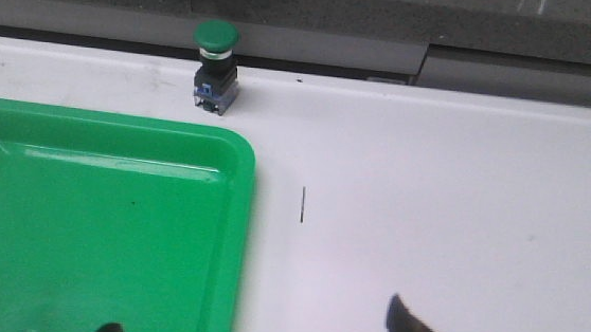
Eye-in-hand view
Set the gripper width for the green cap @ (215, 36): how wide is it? about 3.7 centimeters
